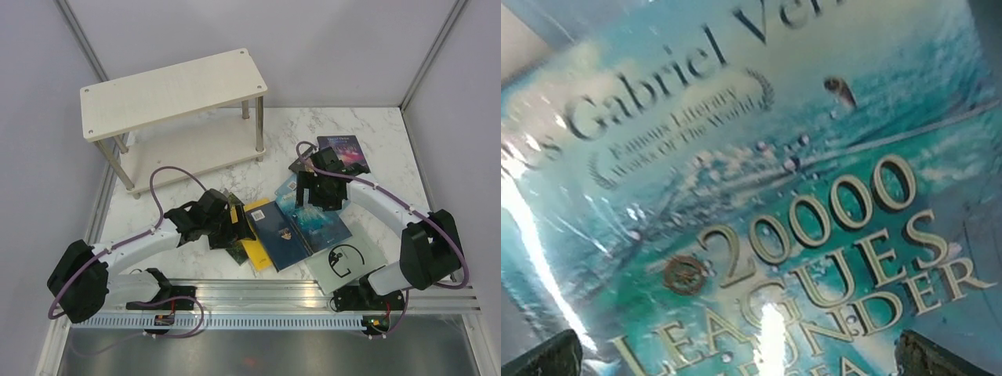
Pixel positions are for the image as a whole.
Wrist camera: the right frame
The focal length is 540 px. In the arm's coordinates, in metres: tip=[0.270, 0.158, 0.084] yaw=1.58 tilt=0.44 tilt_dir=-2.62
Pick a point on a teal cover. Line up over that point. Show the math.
Teal cover: pixel (759, 210)
Where the gripper would land: (749, 306)
Offset right in the image ≈ 0.002 m
Offset up in the image ≈ 0.030 m
Image right, in the arm's axes = (cos(yaw), sin(yaw)) = (cos(1.58), sin(1.58)) = (-0.009, 1.000)
Image up, in the arm's axes = (-sin(yaw), cos(yaw)) = (-1.000, -0.009)
Move = offset right × image right + offset up × image up = 0.002 × (-0.009, 1.000) + 0.030 × (-1.000, -0.009) = (-0.030, 0.002) m
Goal = tip + move = (0.270, 0.158) + (-0.030, 0.002) = (0.240, 0.160) m
Length of the move = √((-0.030)² + 0.002²) = 0.030 m
Lined up already (within 0.02 m)? 0.030 ≥ 0.02, so no
